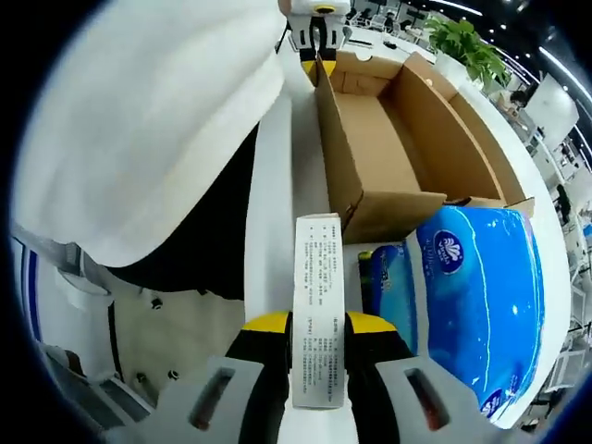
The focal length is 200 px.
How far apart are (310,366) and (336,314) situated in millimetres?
31

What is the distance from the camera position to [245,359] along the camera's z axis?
2.37 inches

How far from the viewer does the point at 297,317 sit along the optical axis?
0.09 m

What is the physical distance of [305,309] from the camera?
97mm

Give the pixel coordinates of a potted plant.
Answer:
(471, 37)

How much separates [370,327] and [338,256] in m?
0.05

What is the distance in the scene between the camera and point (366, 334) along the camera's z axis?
79mm

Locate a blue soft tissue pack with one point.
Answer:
(462,314)

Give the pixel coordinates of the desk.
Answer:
(272, 203)

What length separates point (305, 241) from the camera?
0.12 metres

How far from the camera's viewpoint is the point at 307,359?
0.262 ft

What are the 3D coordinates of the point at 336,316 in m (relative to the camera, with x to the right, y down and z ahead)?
(0.013, 0.048, 0.094)

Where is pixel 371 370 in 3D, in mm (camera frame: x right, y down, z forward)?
(23, 54, 55)

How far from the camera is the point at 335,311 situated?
96mm

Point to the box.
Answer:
(388,138)

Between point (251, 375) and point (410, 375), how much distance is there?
0.06m

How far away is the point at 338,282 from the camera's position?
0.350 ft

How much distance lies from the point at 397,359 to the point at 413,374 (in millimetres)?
10
